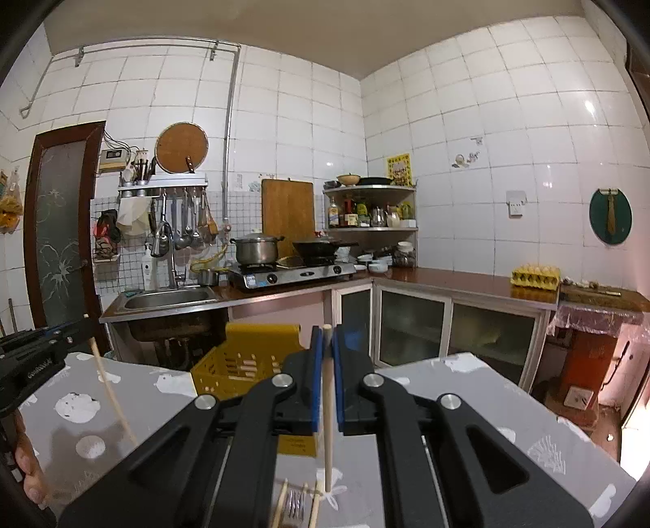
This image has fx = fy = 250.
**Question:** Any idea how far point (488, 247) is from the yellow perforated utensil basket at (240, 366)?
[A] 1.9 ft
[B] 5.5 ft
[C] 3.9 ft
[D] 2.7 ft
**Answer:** [B] 5.5 ft

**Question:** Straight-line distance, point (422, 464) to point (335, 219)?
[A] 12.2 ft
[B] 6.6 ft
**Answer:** [B] 6.6 ft

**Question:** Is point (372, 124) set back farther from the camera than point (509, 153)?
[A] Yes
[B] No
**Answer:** [A] Yes

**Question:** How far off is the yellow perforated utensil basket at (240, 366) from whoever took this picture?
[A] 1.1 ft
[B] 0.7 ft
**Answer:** [A] 1.1 ft

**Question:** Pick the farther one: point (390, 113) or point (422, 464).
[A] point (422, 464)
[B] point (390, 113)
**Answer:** [B] point (390, 113)

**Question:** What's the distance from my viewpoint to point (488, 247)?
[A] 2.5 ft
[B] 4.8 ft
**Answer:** [B] 4.8 ft

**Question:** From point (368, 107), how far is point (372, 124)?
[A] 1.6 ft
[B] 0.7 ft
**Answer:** [B] 0.7 ft

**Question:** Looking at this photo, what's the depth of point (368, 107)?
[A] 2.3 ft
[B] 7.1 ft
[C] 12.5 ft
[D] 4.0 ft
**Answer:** [B] 7.1 ft

